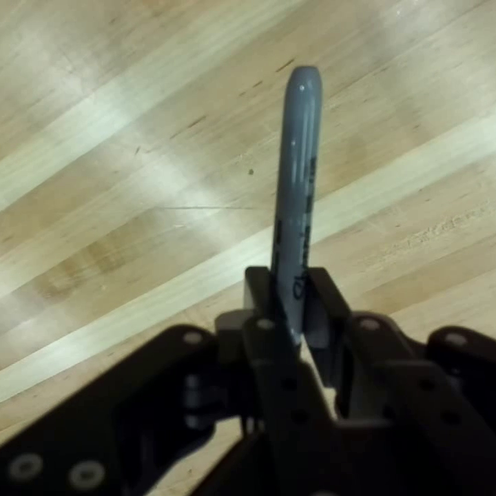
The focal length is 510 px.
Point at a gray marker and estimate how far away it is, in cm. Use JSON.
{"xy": [300, 136], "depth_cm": 14.7}
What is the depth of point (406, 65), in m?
0.27
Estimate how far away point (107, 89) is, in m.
0.29
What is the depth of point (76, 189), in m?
0.32
